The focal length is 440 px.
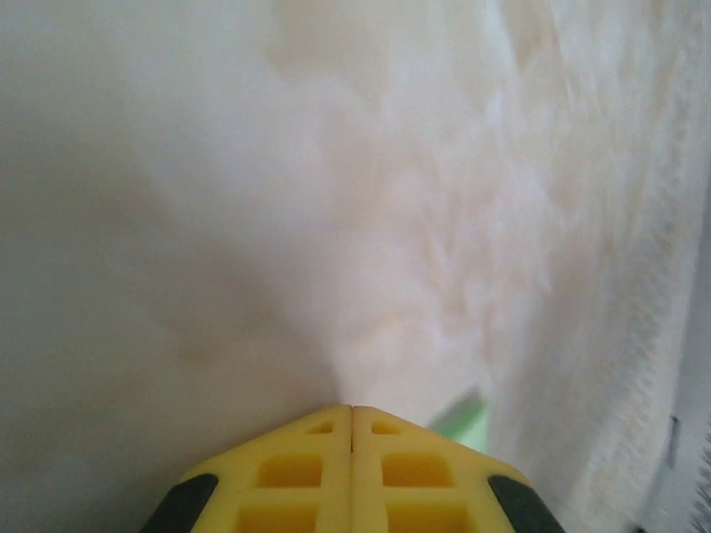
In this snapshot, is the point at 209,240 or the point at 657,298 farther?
the point at 657,298

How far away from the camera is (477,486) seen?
0.061 m

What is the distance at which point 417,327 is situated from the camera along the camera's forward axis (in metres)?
0.112

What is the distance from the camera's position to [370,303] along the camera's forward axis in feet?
0.320

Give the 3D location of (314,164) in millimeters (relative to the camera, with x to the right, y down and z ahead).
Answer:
(-6, -19, 80)

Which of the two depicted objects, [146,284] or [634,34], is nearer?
[146,284]

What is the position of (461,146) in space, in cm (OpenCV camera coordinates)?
(3.0, -3.3, 11.4)

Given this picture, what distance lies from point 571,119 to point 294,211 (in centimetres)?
13.9

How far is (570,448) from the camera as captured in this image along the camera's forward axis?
238 millimetres

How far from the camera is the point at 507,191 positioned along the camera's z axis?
13.7cm

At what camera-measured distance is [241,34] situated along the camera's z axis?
0.066 meters

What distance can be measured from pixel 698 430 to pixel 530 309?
65.4 centimetres

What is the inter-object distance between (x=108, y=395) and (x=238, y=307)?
2.3 centimetres

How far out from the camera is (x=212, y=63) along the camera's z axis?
6.4 centimetres

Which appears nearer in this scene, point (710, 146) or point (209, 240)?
point (209, 240)

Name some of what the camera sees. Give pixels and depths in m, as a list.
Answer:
- paper [468, 421]: 0.142 m

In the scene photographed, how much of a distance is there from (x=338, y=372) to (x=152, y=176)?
0.054 m

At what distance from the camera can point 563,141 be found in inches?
6.46
